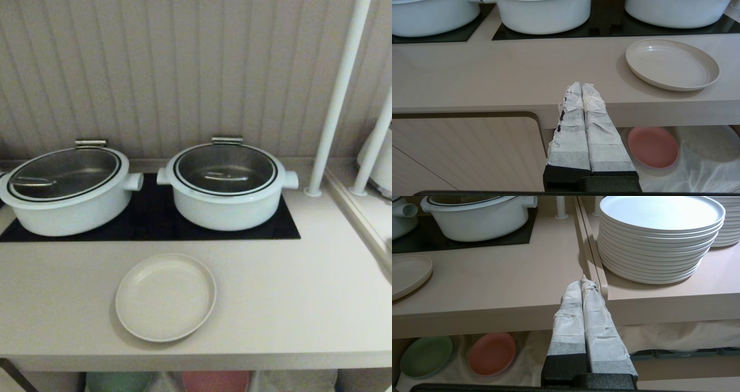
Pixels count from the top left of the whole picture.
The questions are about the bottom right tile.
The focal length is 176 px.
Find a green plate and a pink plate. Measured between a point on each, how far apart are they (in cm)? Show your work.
Green plate: pixel (426, 356), depth: about 72.6 cm
Pink plate: pixel (492, 354), depth: about 71.7 cm
Offset in the image plane: about 28.3 cm
Depth offset = 72.6 - 71.7 = 0.9 cm
Distance = sqrt(offset in the image plane^2 + depth offset^2) = sqrt(28.3^2 + 0.9^2) = 28.3 cm
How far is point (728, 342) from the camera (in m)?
0.648
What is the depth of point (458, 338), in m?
0.770
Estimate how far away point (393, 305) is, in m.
0.373
